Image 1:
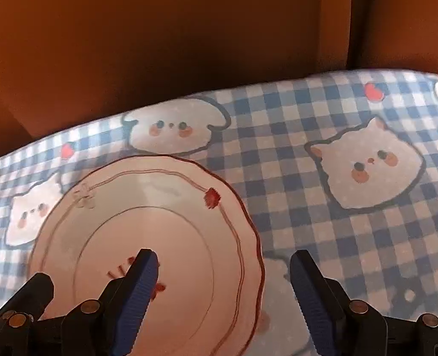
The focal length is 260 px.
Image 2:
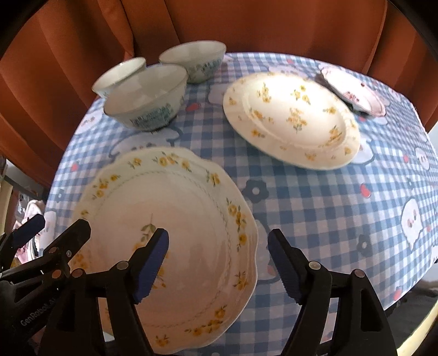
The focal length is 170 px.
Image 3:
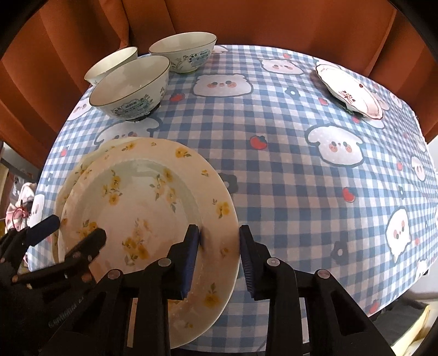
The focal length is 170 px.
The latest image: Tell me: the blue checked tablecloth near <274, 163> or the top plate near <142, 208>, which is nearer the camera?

the top plate

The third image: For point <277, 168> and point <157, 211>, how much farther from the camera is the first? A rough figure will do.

56 millimeters

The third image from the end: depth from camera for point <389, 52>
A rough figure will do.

214 millimeters

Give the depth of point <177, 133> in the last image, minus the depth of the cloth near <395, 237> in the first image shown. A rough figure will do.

57 millimeters

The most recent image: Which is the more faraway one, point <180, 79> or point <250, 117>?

point <180, 79>

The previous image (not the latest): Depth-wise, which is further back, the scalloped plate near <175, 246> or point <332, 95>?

point <332, 95>

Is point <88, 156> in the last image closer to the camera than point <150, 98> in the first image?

yes

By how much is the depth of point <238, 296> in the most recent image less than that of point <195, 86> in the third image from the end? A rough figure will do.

120 millimeters

